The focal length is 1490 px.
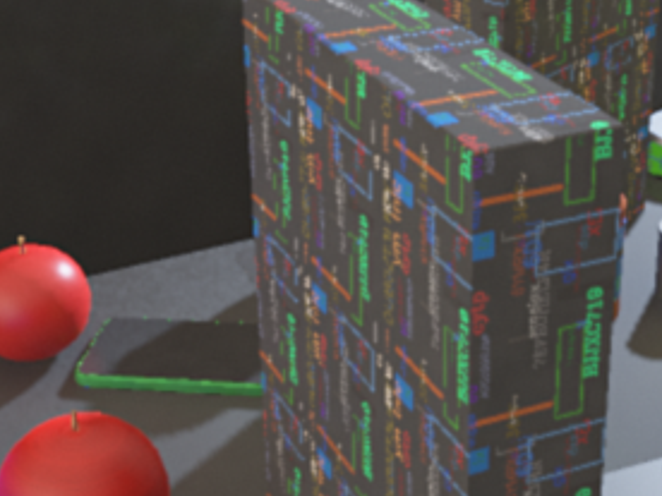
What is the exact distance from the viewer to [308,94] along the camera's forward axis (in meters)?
0.583

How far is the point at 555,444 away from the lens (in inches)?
20.37

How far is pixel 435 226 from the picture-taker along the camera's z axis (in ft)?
1.618

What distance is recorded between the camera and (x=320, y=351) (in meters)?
0.628

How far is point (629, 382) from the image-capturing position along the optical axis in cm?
87.0
